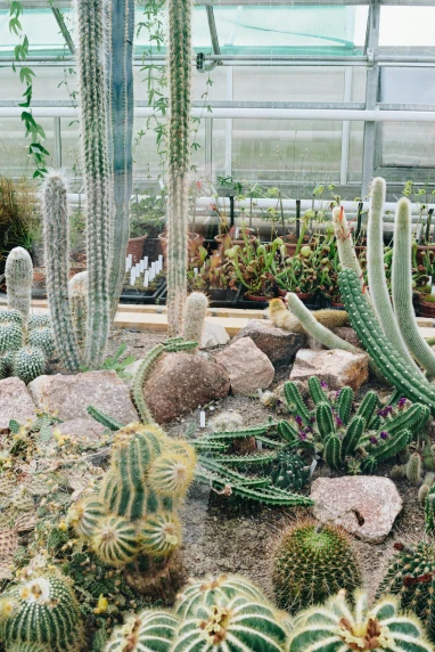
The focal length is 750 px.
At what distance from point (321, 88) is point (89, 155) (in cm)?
184

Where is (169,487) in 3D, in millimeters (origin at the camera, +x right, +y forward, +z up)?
(-117, 1831, -388)

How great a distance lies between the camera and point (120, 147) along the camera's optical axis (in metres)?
3.02

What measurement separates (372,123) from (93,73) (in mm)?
1880

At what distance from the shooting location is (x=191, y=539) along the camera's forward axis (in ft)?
7.11

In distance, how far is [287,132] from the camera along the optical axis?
4.09 meters

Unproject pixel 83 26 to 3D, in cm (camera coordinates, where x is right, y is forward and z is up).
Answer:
(-49, 267, 109)

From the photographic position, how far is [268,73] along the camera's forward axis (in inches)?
161

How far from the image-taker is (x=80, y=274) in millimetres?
3210

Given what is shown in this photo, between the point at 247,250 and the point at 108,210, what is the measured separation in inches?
47.4

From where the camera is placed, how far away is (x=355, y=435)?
2.46 meters

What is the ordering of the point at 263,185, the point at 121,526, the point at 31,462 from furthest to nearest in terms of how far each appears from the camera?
the point at 263,185
the point at 31,462
the point at 121,526

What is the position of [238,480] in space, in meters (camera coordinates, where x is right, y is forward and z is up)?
(0.06, 2.28, -0.46)

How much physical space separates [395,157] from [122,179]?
1.77 metres

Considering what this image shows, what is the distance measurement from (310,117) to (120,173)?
4.54 feet

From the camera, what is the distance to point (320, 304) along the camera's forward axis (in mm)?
3828

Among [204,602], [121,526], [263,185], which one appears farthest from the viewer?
[263,185]

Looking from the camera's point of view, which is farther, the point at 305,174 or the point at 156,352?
the point at 305,174

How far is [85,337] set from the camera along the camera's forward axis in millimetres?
3096

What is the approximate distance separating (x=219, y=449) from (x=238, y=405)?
0.52 metres

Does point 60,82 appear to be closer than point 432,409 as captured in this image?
No

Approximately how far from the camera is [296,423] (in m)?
2.66

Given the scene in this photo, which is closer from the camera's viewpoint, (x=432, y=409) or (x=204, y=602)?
(x=204, y=602)
